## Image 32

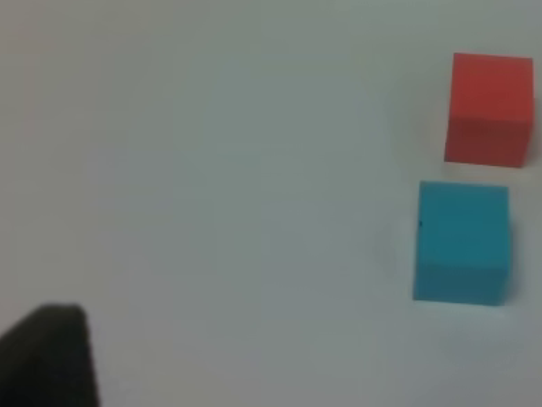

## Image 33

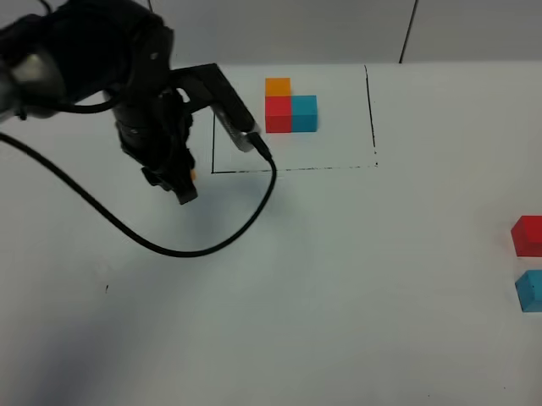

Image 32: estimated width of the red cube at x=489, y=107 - 38 mm
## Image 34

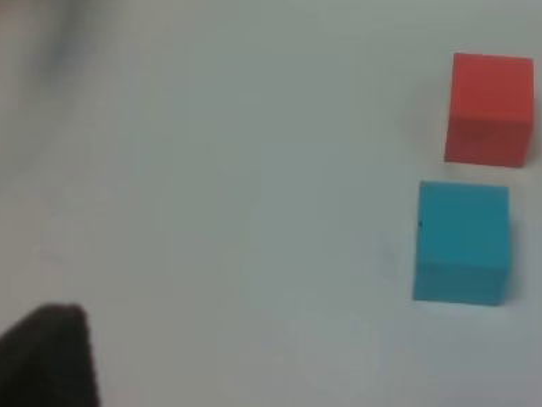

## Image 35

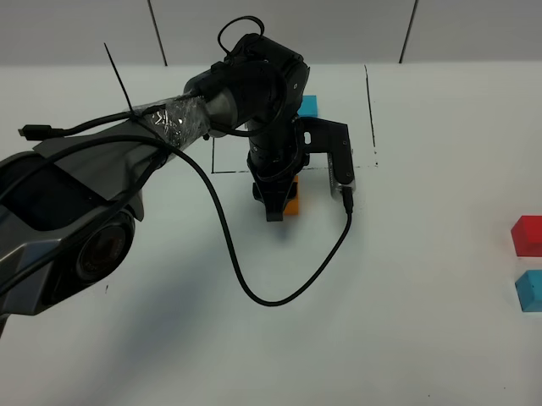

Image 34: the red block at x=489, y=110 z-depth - 385 mm
